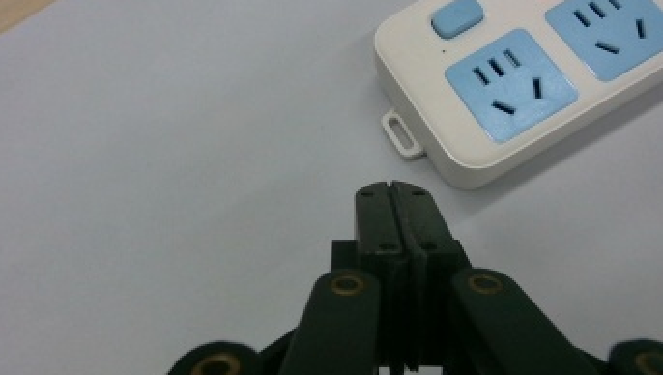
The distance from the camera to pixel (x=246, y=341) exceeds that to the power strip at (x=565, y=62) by 1in.
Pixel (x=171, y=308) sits 7in from the camera.
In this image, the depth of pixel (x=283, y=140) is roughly 7in.
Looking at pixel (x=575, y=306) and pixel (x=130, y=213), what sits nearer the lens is pixel (x=575, y=306).
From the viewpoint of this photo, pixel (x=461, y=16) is 6in away.
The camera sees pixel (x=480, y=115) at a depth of 6in.
